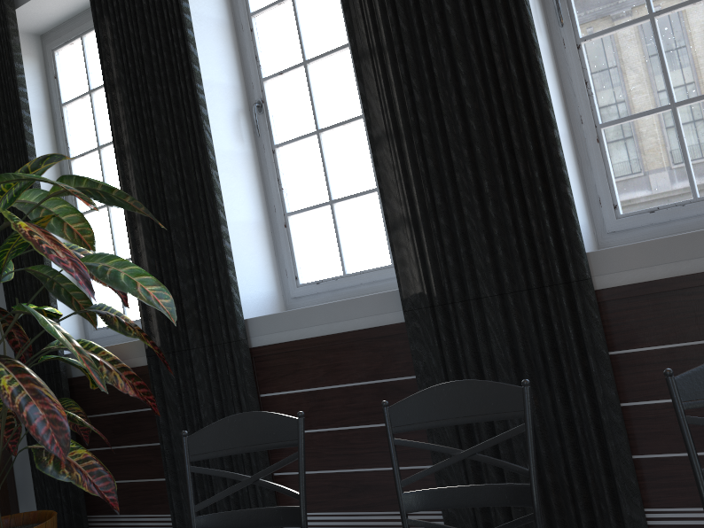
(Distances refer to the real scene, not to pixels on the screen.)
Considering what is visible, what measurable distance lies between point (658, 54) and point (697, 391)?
5.52 ft

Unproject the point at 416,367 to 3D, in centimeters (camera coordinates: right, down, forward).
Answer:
(24, 39, 302)

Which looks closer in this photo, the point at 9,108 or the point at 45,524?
the point at 45,524

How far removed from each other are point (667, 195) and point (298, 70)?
1797 mm

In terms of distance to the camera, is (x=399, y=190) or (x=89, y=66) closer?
(x=399, y=190)

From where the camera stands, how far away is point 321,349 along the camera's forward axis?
3.35m

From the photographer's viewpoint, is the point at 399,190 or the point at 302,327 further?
the point at 302,327

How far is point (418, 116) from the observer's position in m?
2.97

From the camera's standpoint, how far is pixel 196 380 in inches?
142

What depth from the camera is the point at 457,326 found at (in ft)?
9.59

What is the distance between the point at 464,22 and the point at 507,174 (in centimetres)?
58

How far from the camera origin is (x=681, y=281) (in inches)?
101

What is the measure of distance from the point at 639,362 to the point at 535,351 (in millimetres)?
340

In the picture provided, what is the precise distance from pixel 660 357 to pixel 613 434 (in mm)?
297

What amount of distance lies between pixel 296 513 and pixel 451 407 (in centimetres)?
46

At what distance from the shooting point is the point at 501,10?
9.00 ft

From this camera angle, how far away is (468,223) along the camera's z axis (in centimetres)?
286

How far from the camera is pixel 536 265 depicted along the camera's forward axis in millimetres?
2778

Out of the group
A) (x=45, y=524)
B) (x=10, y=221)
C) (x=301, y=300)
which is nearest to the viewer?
(x=10, y=221)

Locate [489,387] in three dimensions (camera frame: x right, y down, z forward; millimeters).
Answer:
(324, 290, 1879)

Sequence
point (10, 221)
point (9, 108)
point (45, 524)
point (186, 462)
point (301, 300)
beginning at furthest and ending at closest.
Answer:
1. point (9, 108)
2. point (301, 300)
3. point (45, 524)
4. point (10, 221)
5. point (186, 462)

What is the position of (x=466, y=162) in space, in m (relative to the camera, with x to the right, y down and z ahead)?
(0.42, -0.37, 2.85)

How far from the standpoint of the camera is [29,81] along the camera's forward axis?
15.4ft
